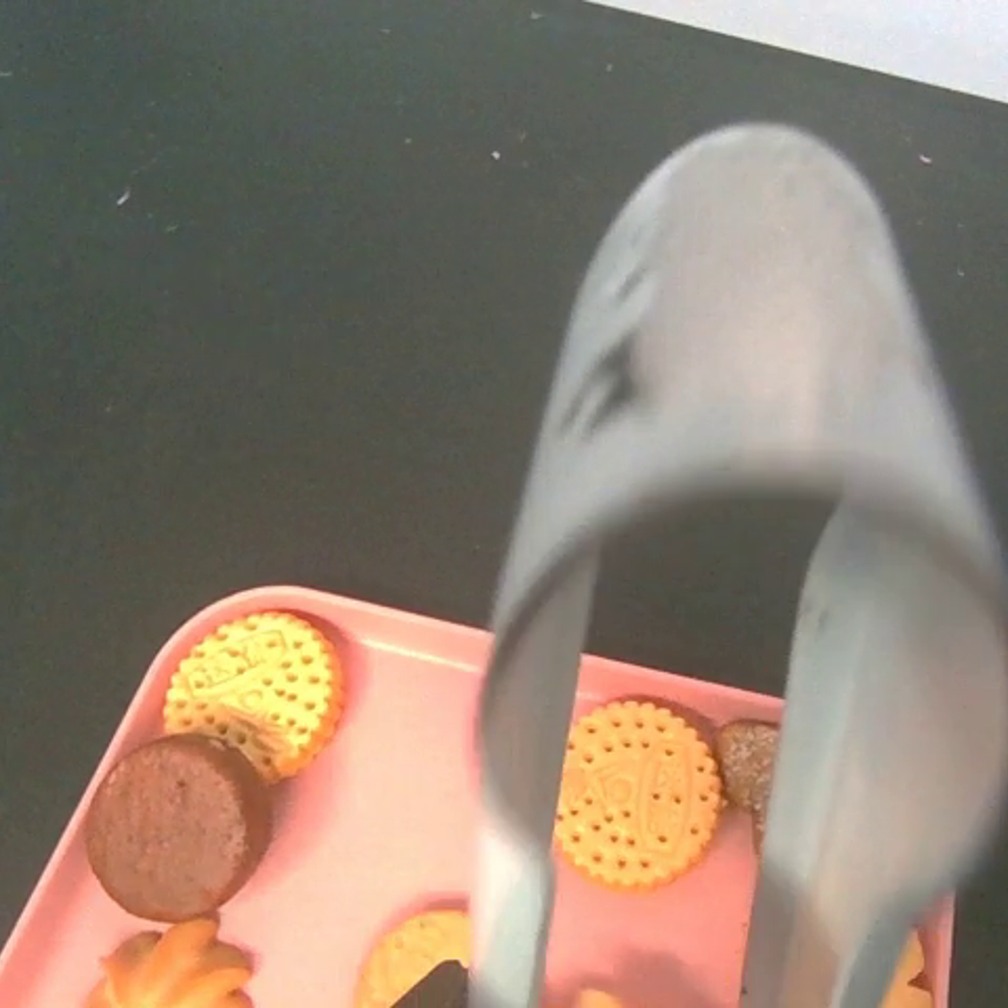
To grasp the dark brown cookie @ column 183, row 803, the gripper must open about 0.043 meters.
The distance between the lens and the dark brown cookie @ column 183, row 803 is 0.220 meters.
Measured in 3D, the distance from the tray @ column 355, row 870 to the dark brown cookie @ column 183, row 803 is 0.046 meters.
